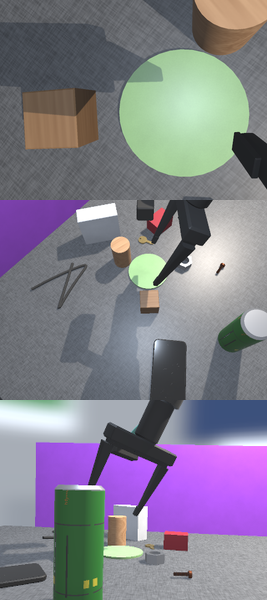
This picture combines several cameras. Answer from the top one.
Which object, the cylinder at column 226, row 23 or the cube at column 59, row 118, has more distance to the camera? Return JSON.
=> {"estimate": "cube"}
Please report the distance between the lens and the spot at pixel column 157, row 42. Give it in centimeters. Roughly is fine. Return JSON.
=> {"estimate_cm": 19}
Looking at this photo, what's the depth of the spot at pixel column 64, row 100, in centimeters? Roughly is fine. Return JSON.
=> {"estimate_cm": 17}
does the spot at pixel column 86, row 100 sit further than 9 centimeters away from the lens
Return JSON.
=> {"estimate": true}
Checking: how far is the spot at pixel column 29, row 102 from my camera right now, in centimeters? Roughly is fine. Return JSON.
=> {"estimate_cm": 17}
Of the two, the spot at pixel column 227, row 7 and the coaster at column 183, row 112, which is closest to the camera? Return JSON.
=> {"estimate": "spot at pixel column 227, row 7"}
